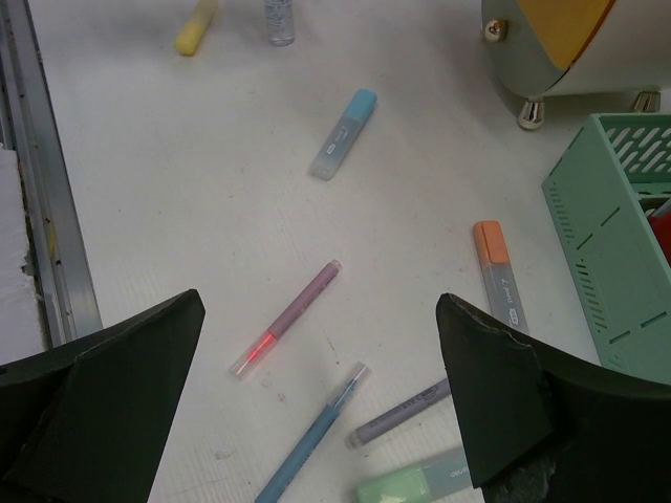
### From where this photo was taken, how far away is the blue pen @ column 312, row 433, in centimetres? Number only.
27.8

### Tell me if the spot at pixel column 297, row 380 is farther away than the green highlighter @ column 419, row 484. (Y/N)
Y

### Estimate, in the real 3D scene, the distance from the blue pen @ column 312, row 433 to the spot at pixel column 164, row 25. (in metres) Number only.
0.519

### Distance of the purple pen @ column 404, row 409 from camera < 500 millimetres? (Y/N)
Y

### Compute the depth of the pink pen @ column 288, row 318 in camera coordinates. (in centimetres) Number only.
32.0

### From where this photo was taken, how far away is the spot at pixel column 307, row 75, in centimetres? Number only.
46.9

